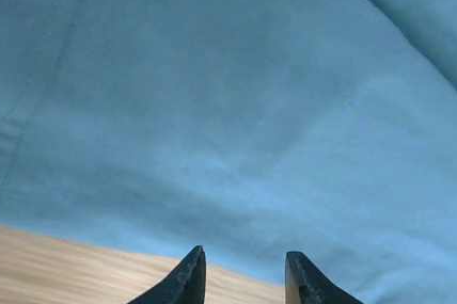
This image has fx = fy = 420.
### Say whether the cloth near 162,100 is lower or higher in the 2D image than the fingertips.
higher

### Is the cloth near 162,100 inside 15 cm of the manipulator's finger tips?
yes

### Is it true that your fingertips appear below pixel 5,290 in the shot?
no

